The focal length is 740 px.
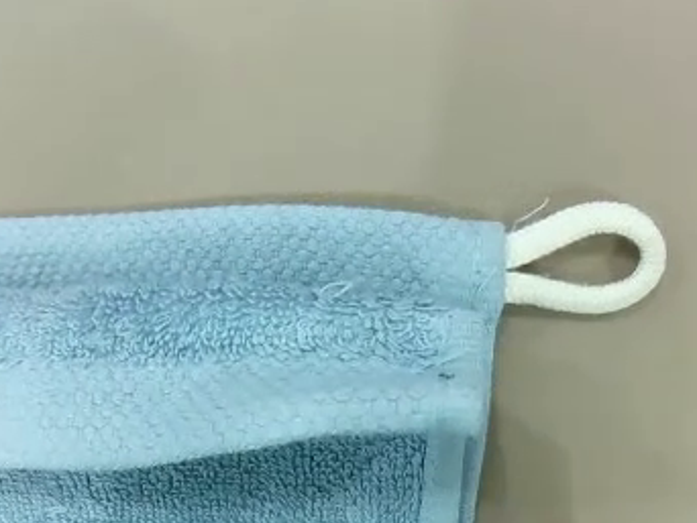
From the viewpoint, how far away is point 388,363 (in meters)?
0.130

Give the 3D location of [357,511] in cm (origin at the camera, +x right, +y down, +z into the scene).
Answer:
(0.2, 4.9, 13.8)

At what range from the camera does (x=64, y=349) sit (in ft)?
0.459

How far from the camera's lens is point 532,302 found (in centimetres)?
13.3

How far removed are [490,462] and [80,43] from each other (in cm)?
11.6

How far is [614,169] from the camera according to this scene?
13.0 cm

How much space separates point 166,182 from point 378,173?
4.0cm

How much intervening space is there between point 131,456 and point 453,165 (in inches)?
3.29

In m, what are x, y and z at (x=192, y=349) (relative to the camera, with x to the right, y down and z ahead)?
(-0.030, 0.016, 0.137)

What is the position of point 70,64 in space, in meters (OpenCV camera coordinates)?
(-0.055, -0.041, 0.138)

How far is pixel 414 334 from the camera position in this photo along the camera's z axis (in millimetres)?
131

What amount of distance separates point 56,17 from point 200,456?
0.093m

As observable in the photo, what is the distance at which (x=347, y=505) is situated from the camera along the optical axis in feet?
0.453

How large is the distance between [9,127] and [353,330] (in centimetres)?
8.2

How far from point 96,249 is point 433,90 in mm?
71

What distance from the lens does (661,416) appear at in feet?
0.440

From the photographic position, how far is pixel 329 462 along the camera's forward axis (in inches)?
5.41

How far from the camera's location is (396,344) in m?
0.131
